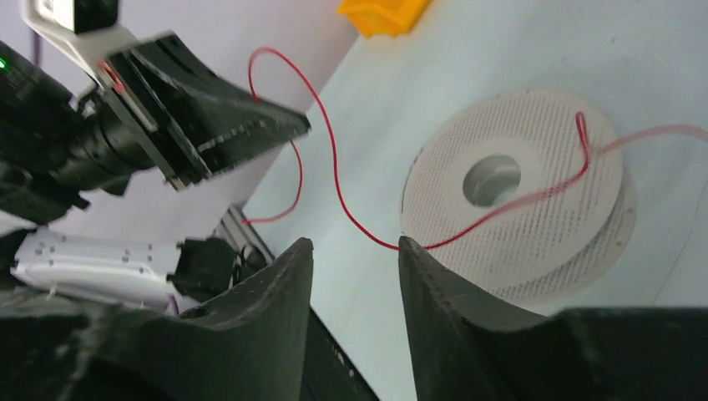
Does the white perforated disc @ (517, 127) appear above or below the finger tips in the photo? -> above
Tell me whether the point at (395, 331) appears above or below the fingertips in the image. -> below
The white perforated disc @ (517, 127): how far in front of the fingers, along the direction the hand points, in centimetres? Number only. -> 18.1
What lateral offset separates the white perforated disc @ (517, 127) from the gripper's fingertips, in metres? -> right by 0.148
